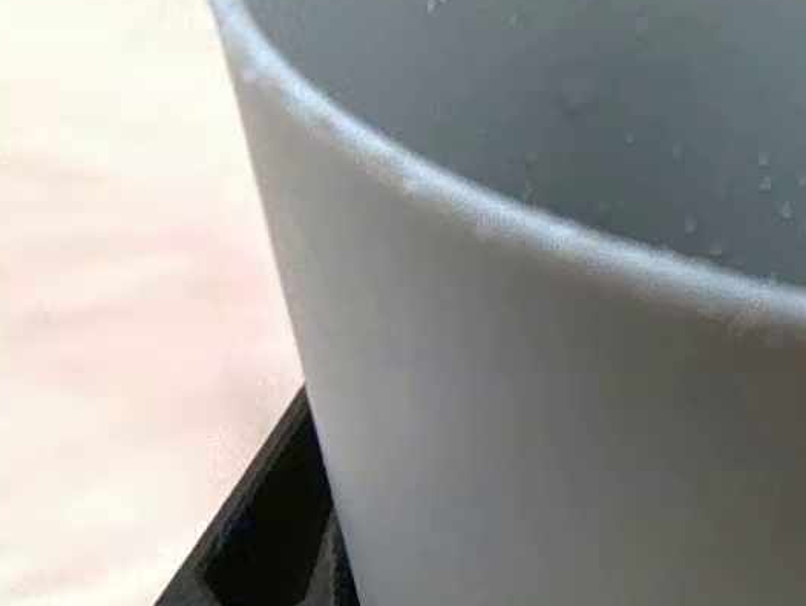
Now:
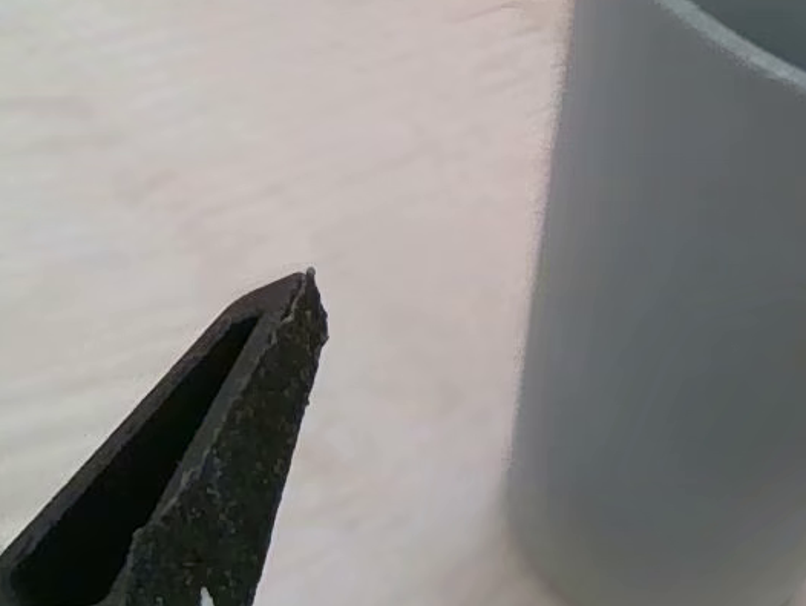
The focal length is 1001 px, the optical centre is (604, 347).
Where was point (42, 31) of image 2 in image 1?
out of view
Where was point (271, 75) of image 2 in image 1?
out of view
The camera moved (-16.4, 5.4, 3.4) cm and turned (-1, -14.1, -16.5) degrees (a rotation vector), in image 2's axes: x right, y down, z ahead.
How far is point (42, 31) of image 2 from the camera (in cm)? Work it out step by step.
Same point in image 1: out of view, so can't triangulate
Depth ≈ 29.0 cm
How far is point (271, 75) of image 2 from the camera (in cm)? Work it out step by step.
Same point in image 1: out of view, so can't triangulate
Depth ≈ 29.8 cm
